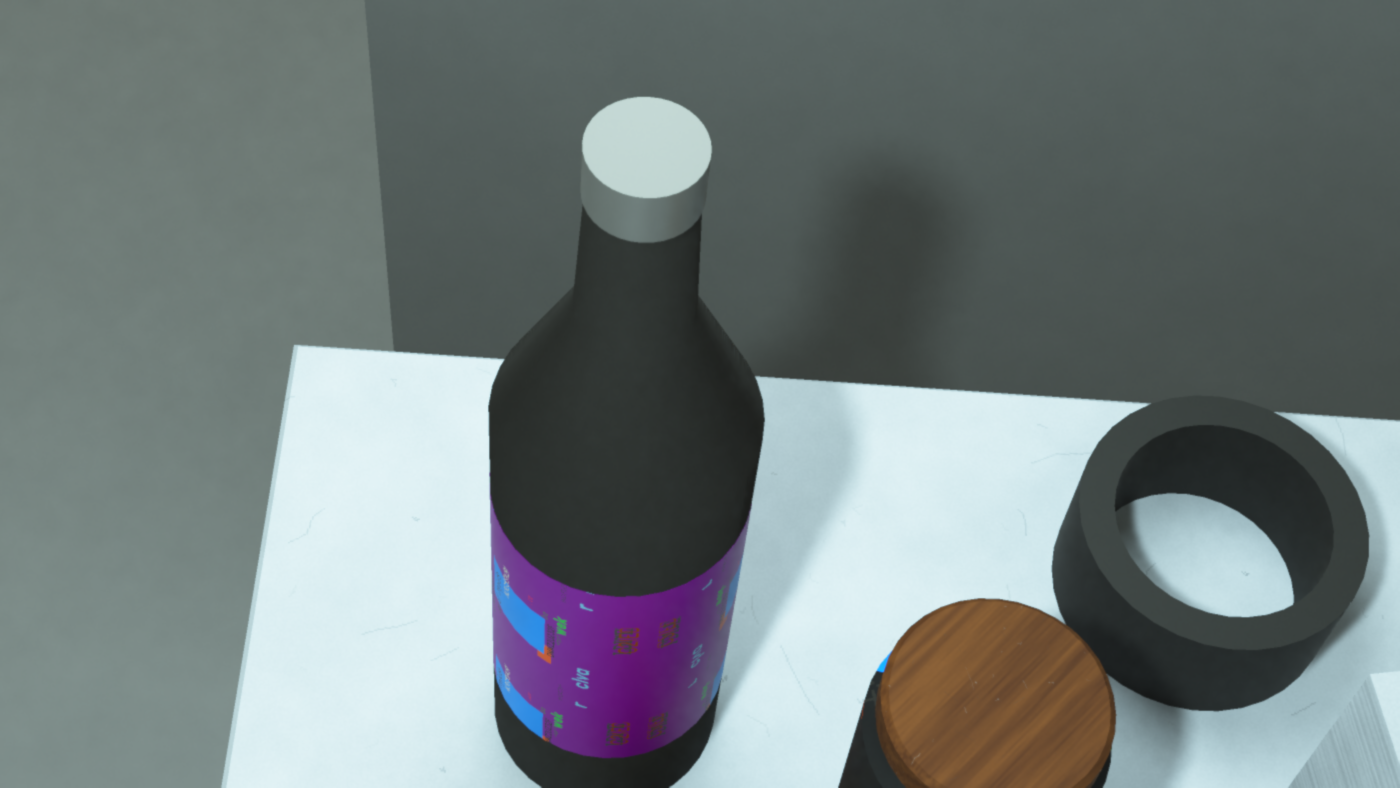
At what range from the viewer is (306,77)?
2.069 meters

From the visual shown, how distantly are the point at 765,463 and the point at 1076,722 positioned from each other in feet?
0.769

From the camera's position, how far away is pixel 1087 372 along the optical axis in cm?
131.0

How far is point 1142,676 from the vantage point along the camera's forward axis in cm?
77.8

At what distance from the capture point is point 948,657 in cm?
62.6

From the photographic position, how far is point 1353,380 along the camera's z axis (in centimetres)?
130.7

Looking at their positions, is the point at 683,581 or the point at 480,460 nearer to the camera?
the point at 683,581

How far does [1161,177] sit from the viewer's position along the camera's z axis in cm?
115.7

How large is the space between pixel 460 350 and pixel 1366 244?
512 mm

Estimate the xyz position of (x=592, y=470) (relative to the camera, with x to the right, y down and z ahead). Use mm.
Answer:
(-28, 20, 586)

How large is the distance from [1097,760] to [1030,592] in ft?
0.646

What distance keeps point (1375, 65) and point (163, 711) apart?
105.4 centimetres

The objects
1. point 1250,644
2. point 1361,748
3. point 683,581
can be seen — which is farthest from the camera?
point 1250,644

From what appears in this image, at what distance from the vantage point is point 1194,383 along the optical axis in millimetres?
1315

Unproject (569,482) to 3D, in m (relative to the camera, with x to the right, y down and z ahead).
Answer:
(-0.034, 0.023, 0.590)

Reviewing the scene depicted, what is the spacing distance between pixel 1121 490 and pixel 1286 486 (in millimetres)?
58

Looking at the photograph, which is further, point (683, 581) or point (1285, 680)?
point (1285, 680)

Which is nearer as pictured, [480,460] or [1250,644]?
[1250,644]

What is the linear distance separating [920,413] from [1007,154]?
1.102 ft

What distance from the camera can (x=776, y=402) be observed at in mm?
844

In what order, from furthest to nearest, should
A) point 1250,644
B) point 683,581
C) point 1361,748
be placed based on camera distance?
point 1250,644, point 683,581, point 1361,748

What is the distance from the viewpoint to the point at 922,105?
3.664ft

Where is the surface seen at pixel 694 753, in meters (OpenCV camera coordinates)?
(-0.002, 0.120, 0.752)
